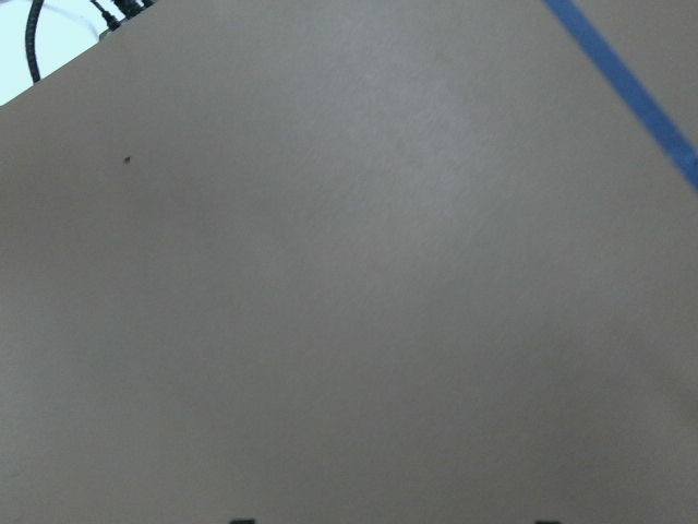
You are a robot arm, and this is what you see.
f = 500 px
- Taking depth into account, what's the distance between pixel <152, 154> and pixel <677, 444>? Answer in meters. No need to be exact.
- ~0.26 m
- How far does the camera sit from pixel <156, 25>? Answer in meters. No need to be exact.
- ~0.28 m
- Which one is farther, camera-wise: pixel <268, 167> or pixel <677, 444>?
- pixel <268, 167>
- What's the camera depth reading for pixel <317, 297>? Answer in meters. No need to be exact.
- ~0.22 m
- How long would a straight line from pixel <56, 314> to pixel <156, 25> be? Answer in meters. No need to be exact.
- ~0.16 m
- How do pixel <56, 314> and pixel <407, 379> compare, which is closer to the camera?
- pixel <407, 379>
